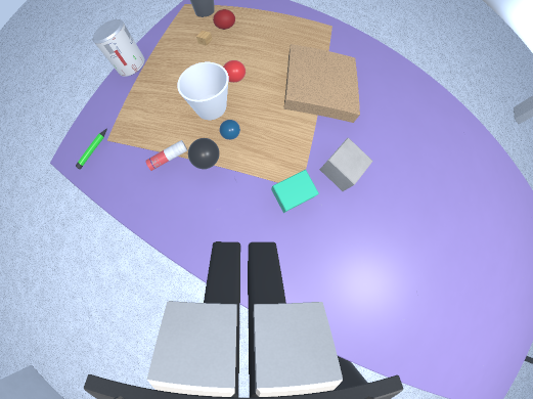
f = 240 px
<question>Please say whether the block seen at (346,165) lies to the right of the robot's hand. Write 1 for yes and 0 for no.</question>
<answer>1</answer>
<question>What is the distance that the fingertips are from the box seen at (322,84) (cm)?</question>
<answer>~37.1 centimeters</answer>
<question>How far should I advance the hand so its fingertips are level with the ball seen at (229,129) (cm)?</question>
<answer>~28.5 centimeters</answer>
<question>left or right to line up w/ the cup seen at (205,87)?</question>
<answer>left</answer>
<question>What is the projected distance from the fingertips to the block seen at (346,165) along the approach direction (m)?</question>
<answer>~0.225 meters</answer>
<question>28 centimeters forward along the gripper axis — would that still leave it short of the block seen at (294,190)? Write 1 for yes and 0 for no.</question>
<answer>0</answer>
